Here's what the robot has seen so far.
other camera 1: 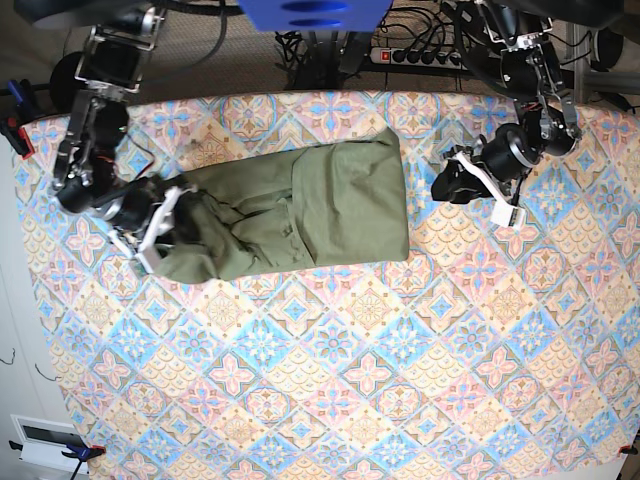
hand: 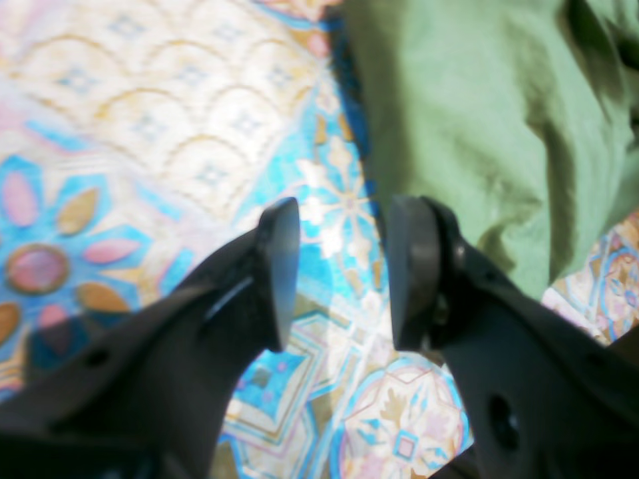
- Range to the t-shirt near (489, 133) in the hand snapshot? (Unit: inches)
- 7.1 in
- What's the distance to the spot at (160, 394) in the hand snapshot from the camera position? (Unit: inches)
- 2.6 in
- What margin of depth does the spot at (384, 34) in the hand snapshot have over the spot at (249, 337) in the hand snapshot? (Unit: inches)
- 2.9 in
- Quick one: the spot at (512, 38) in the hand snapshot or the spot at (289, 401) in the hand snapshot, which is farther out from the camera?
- the spot at (512, 38) in the hand snapshot
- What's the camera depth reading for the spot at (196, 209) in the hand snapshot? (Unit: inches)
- 6.1 in
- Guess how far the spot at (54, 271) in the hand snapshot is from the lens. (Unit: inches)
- 5.2 in
